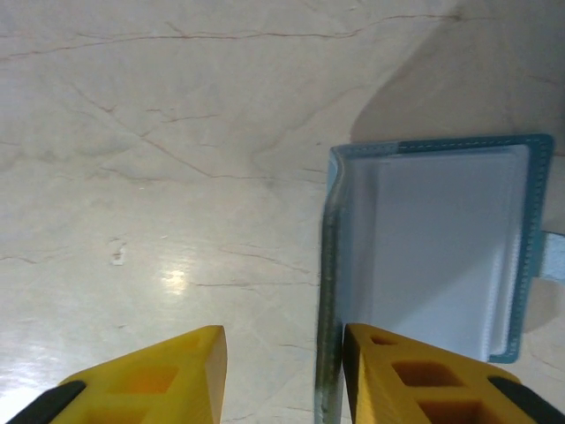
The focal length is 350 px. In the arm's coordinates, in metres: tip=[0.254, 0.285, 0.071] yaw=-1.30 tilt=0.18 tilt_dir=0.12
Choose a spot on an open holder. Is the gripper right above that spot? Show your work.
Open holder: pixel (433, 246)
Going straight down, the gripper lands at: (279, 257)
Offset right in the picture ≈ 0.065 m
Offset up in the picture ≈ 0.005 m
Picture right, in the arm's axes = (cos(yaw), sin(yaw)) = (cos(-1.30), sin(-1.30)) = (0.267, -0.964)
Picture up, in the arm's axes = (-sin(yaw), cos(yaw)) = (0.964, 0.267)
Move = offset right × picture right + offset up × picture up = 0.065 × (0.267, -0.964) + 0.005 × (0.964, 0.267) = (0.022, -0.061) m
New position = tip + move = (0.254, 0.285) + (0.022, -0.061) = (0.276, 0.224) m
Length of the move = √(0.022² + (-0.061)²) = 0.065 m
Lined up (within 0.02 m)? 0.065 ≥ 0.02, so no
